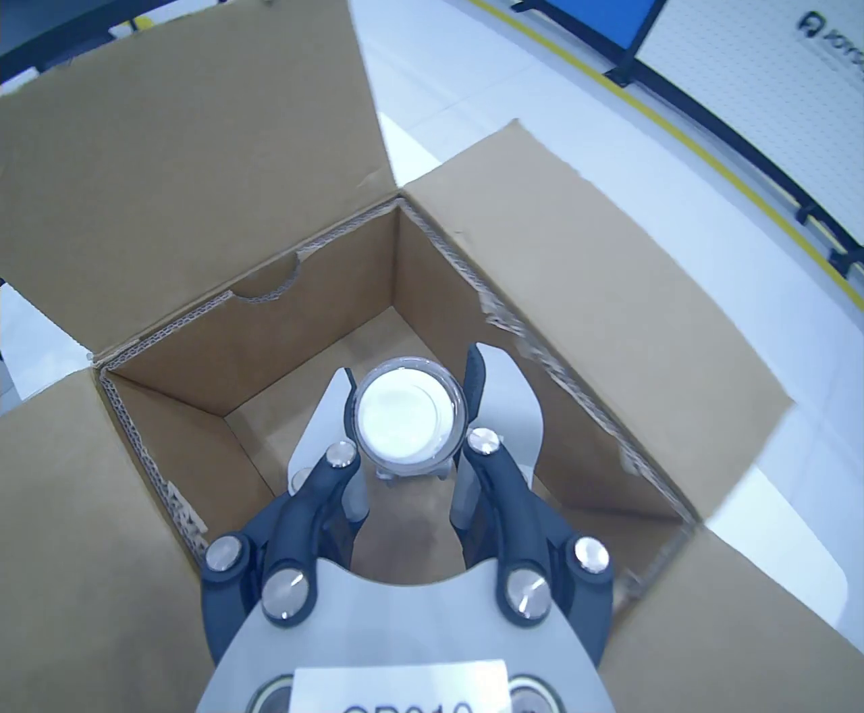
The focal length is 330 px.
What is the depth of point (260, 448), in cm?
30.8
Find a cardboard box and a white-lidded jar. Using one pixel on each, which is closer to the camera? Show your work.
Cardboard box: pixel (202, 206), depth ≈ 17.4 cm
White-lidded jar: pixel (409, 416), depth ≈ 9.5 cm
Comparison: 9.5 < 17.4
Answer: white-lidded jar
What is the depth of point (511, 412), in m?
0.094
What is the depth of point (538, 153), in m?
0.258
